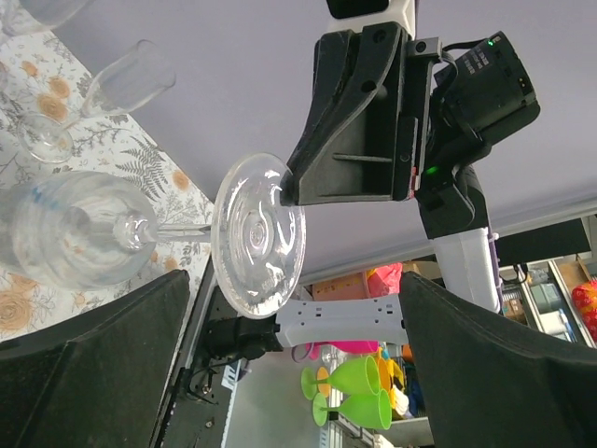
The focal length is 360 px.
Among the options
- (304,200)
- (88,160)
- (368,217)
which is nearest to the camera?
(304,200)

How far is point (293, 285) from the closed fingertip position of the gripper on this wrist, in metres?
0.02

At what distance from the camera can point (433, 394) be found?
10.9 centimetres

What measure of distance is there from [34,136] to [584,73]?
81.3 cm

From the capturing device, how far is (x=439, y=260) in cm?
39.3

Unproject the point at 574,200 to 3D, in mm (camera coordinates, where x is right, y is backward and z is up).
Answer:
(563, -738, 59)

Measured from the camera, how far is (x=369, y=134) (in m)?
0.22

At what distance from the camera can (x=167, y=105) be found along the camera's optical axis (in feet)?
2.16

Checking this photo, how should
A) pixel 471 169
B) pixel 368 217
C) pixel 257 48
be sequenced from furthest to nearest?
pixel 368 217
pixel 257 48
pixel 471 169

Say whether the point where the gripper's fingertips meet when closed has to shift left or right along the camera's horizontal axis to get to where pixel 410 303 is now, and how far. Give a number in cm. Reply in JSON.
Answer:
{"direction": "right", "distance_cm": 4.4}

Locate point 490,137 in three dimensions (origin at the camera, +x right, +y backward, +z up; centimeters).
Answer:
(15.3, -29.0, 7.3)

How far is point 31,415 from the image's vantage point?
6.2 centimetres

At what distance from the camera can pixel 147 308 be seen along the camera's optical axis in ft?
0.35

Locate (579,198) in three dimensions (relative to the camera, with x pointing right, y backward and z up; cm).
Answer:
(57.2, -73.5, 6.2)

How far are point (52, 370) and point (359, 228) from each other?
0.82 metres

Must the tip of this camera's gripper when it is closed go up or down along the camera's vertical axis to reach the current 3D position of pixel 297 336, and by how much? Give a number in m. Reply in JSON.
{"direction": "down", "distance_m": 0.144}

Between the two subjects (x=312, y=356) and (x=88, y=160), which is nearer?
(x=88, y=160)

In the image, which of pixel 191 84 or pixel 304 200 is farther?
pixel 191 84

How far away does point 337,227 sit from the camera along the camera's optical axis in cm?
86.7

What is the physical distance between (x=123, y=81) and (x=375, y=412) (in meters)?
0.78

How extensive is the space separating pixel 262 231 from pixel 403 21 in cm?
16.6

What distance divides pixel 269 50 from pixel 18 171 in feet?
1.29

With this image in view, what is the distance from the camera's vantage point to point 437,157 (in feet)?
1.03

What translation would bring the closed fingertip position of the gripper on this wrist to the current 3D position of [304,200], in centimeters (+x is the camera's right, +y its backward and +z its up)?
(0.6, -2.0, 3.2)

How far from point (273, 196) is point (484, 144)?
0.22m

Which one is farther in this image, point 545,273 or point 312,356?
point 545,273

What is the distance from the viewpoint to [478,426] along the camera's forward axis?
82mm
